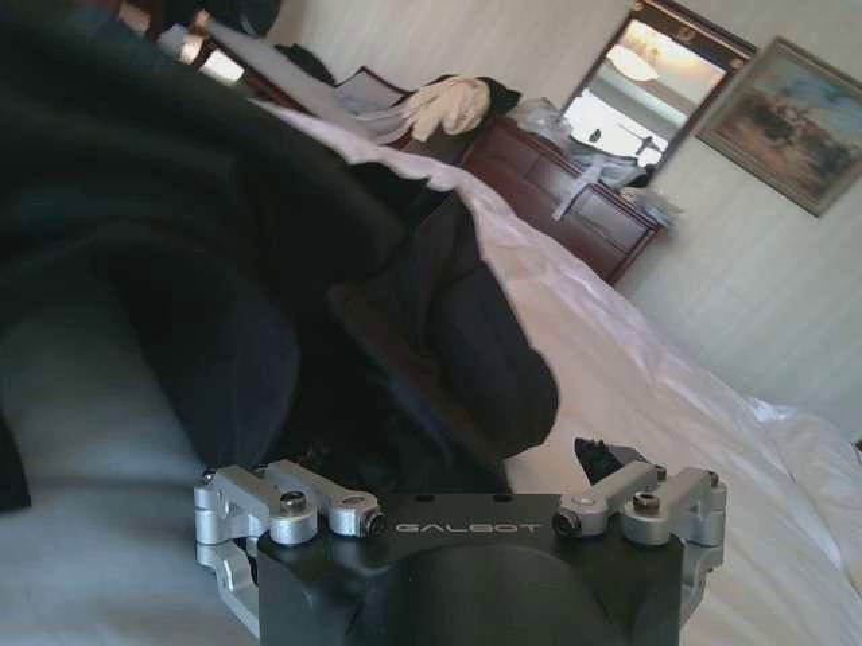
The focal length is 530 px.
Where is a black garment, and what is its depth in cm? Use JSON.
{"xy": [229, 229], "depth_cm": 19.2}
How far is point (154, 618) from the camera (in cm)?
16.6
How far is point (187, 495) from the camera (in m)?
0.213
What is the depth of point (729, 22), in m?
2.943
